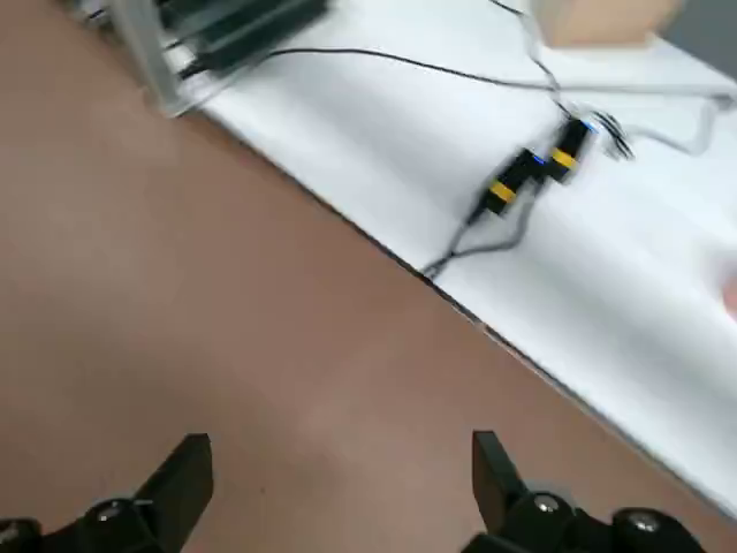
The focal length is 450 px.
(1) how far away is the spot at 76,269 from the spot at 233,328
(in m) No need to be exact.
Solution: 0.21 metres
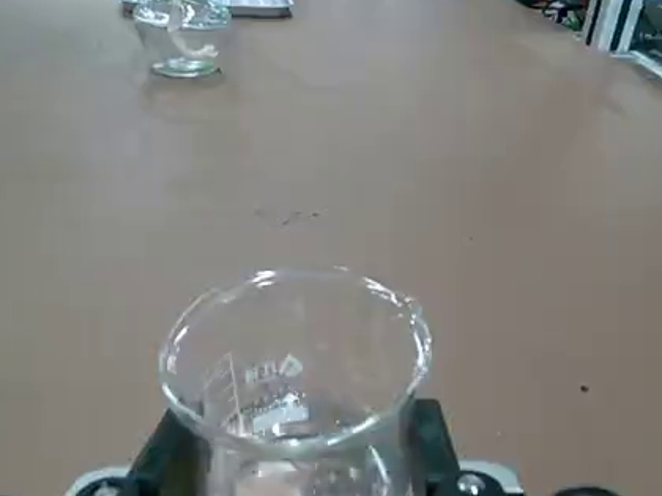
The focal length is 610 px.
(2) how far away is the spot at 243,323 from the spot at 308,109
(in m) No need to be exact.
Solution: 0.31 metres
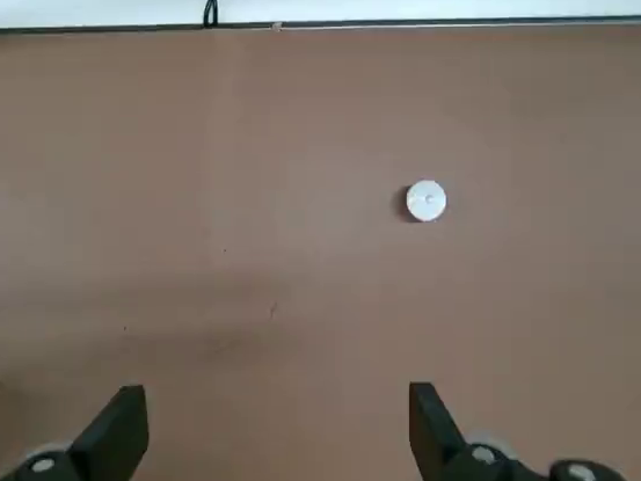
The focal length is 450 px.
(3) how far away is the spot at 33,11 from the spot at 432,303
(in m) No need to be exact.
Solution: 0.67 metres
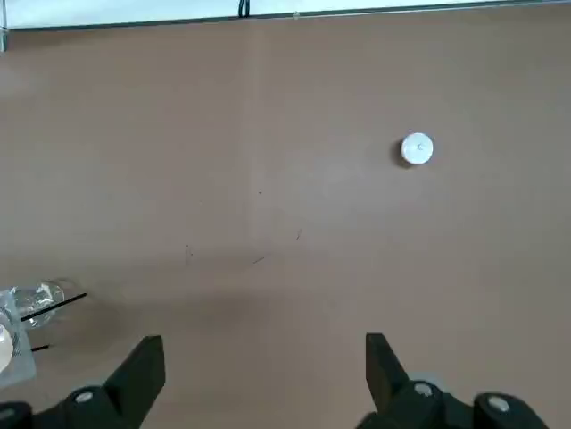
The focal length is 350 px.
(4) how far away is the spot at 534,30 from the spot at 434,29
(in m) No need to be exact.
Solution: 0.17 metres
